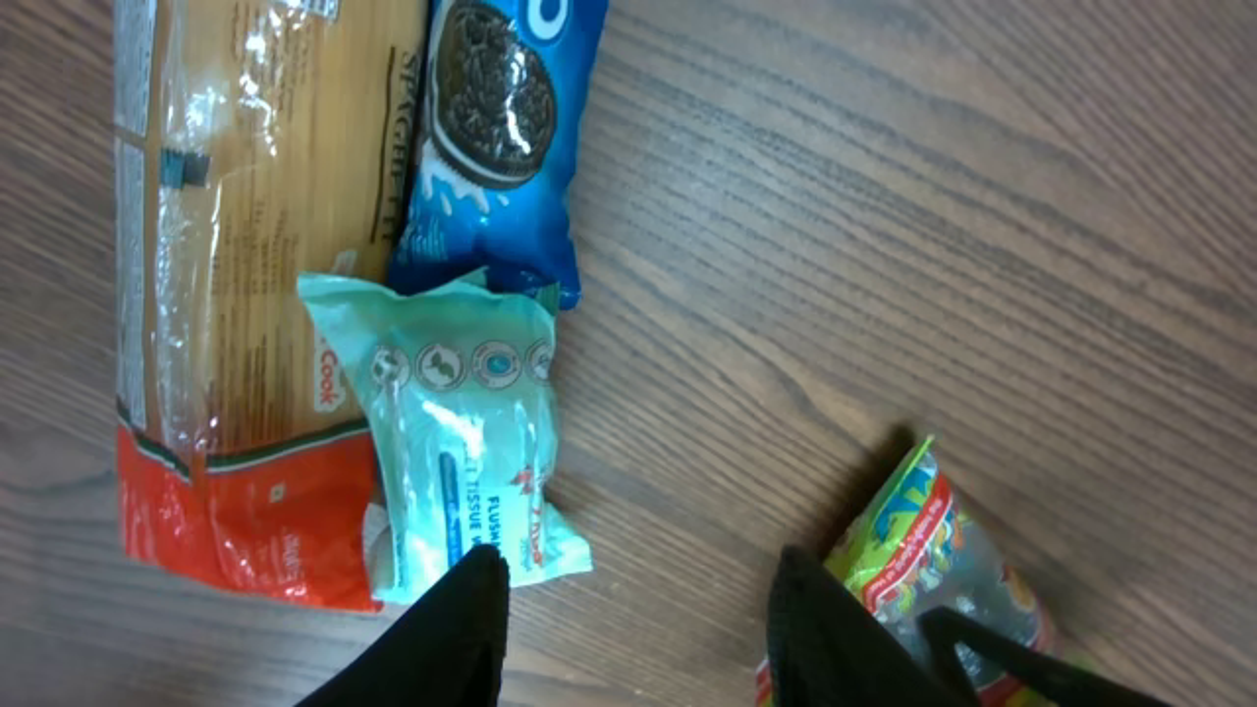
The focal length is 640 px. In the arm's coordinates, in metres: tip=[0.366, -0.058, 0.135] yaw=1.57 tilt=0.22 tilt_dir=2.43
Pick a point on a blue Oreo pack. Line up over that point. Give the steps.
Blue Oreo pack: at (513, 48)
Where the gripper would land: (572, 334)
Error right in the picture: about -0.016 m
Error up in the picture: about 0.089 m
Picture right, in the arm's axes = (cos(yaw), sin(yaw)) = (cos(1.57), sin(1.57)) = (0.001, 1.000)
Picture up, in the arm's axes = (-sin(yaw), cos(yaw)) = (-1.000, 0.001)
Move = error right * picture right + error up * picture up = -0.016 * (0.001, 1.000) + 0.089 * (-1.000, 0.001) = (-0.089, -0.016) m
Target = tip + move = (0.366, -0.058) + (-0.089, -0.016) = (0.277, -0.074) m
Length of the move = sqrt((-0.089)^2 + (-0.016)^2) = 0.090 m
Already lined up (within 0.02 m)? 0.090 >= 0.02, so no
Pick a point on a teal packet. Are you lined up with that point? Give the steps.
Teal packet: at (442, 350)
Where the gripper would land: (572, 334)
Error right in the picture: about -0.038 m
Error up in the picture: about 0.009 m, ignoring height (the point only appears below the landing spot because of the viewpoint)
Picture right, in the arm's axes = (cos(yaw), sin(yaw)) = (cos(1.57), sin(1.57)) = (0.001, 1.000)
Picture up, in the arm's axes = (-sin(yaw), cos(yaw)) = (-1.000, 0.001)
Move = error right * picture right + error up * picture up = -0.038 * (0.001, 1.000) + 0.009 * (-1.000, 0.001) = (-0.009, -0.038) m
Target = tip + move = (0.366, -0.058) + (-0.009, -0.038) = (0.357, -0.096) m
Length of the move = sqrt((-0.009)^2 + (-0.038)^2) = 0.039 m
Lined up (within 0.02 m)? 0.039 >= 0.02, so no
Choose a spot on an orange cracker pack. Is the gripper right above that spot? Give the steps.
Orange cracker pack: at (268, 85)
Where the gripper would land: (572, 334)
Error right in the picture: about -0.075 m
Error up in the picture: about 0.077 m
Picture right, in the arm's axes = (cos(yaw), sin(yaw)) = (cos(1.57), sin(1.57)) = (0.001, 1.000)
Picture up, in the arm's axes = (-sin(yaw), cos(yaw)) = (-1.000, 0.001)
Move = error right * picture right + error up * picture up = -0.075 * (0.001, 1.000) + 0.077 * (-1.000, 0.001) = (-0.077, -0.075) m
Target = tip + move = (0.366, -0.058) + (-0.077, -0.075) = (0.289, -0.133) m
Length of the move = sqrt((-0.077)^2 + (-0.075)^2) = 0.107 m
Lined up (within 0.02 m)? 0.107 >= 0.02, so no
